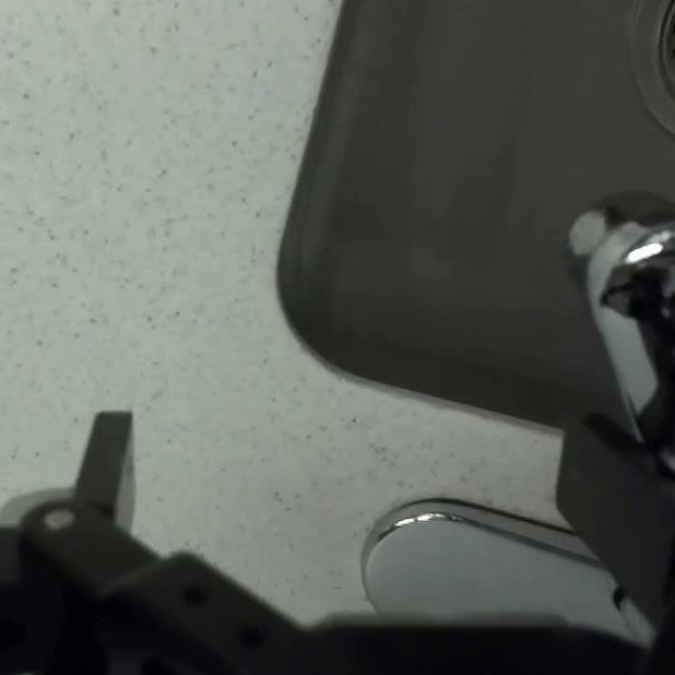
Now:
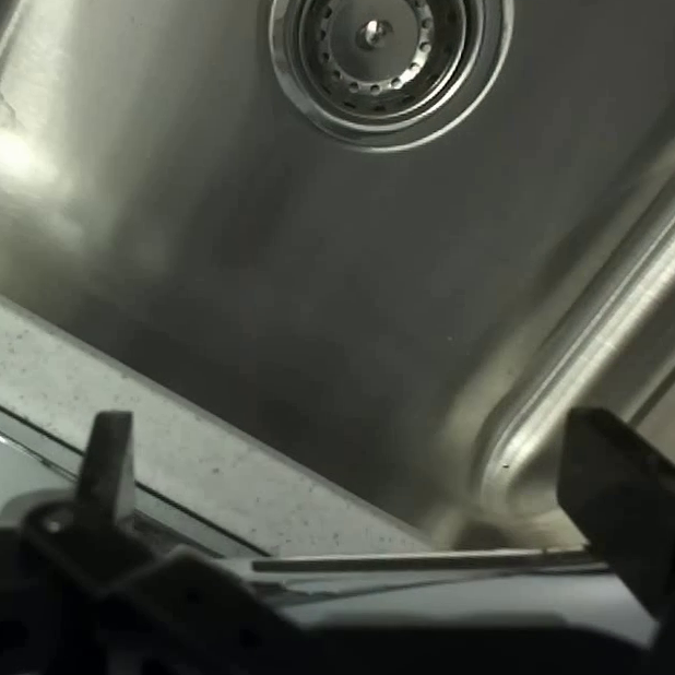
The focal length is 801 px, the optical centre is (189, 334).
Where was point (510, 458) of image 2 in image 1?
out of view
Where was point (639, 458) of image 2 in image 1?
on the gripper
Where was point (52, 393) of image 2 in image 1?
hidden
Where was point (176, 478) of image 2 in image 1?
out of view
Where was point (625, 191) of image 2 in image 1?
out of view
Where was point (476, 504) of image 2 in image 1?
out of view
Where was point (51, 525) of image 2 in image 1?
on the gripper
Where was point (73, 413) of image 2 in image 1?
hidden
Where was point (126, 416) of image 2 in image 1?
on the gripper
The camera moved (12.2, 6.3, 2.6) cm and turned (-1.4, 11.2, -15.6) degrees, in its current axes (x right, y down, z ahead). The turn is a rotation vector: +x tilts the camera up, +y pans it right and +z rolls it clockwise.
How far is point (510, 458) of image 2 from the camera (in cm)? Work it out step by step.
Match in image 1: out of view, so can't triangulate
Estimated depth ≈ 41.9 cm
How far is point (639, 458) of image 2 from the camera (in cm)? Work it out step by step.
Match in image 1: it moves with the camera, so can't triangulate
Estimated depth ≈ 13.4 cm
